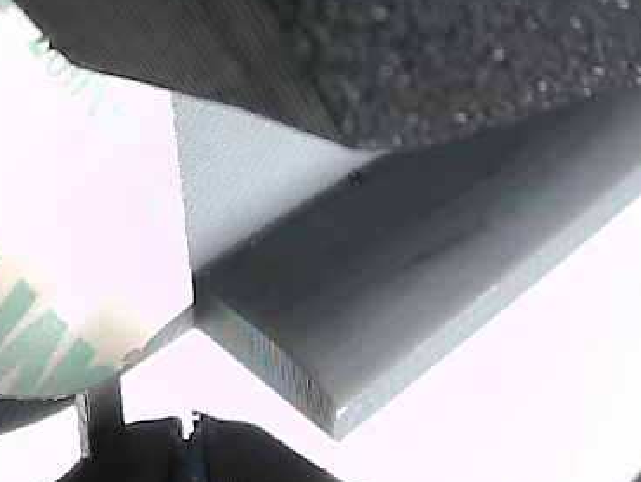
farther item, the spot at (342,47) vs the spot at (491,149) ... the spot at (491,149)
the spot at (226,224) camera range ... 12.0 cm
the spot at (472,312) z-depth ... 12.6 cm
the spot at (588,77) range from camera ... 6.8 cm
less depth (the spot at (217,299) vs the spot at (200,26)) ... the spot at (200,26)
